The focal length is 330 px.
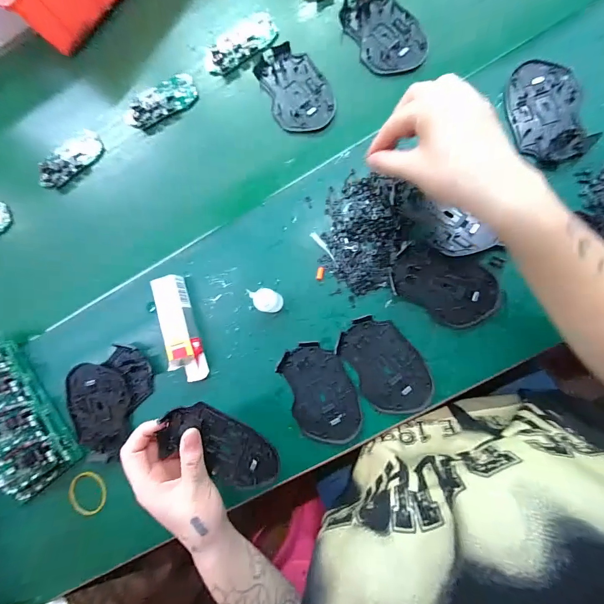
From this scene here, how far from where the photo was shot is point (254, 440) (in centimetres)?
30.0

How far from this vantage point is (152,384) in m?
0.397

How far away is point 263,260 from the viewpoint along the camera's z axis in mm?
399

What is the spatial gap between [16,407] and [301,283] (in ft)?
1.233

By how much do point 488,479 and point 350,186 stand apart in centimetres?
30.7

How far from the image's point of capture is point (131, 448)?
29.7 cm

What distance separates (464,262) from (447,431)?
18.1 centimetres

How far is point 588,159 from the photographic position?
0.344 metres

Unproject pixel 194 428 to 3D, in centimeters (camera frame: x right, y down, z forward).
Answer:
(-9.6, 11.3, 29.4)

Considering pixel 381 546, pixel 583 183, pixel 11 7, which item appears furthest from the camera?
pixel 11 7

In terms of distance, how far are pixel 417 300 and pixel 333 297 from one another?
0.301 feet

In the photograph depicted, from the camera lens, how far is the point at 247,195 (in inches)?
16.48

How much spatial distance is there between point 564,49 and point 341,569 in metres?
0.540

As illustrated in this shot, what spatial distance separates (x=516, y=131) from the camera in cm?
35.7

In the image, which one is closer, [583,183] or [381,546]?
[381,546]

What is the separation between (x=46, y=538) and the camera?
19.49 inches

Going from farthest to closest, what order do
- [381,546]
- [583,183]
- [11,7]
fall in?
1. [11,7]
2. [583,183]
3. [381,546]

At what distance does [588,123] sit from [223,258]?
42.4 cm

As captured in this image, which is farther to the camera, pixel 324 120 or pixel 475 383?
pixel 324 120

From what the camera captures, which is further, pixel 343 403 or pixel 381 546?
pixel 343 403

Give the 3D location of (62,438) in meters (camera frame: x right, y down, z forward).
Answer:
(-0.291, 0.166, 0.399)

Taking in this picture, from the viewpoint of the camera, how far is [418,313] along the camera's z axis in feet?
1.182

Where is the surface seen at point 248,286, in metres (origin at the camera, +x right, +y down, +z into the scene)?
(-0.065, -0.019, 0.397)
